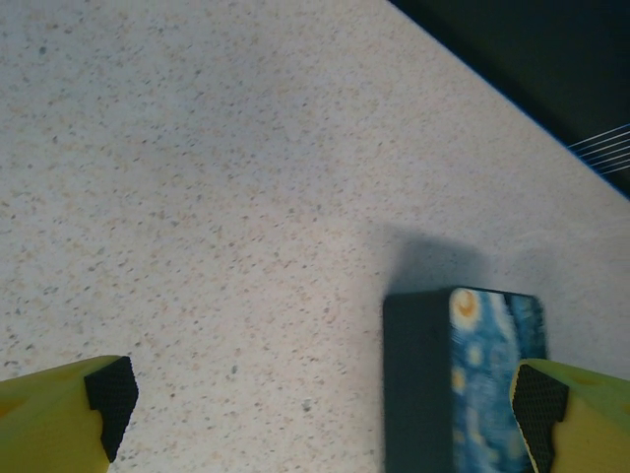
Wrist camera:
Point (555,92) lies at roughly 21.0 inches from the camera.
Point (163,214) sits 10.0 inches from the camera.
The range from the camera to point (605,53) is 18.3 inches.
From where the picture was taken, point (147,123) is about 10.2 inches away.
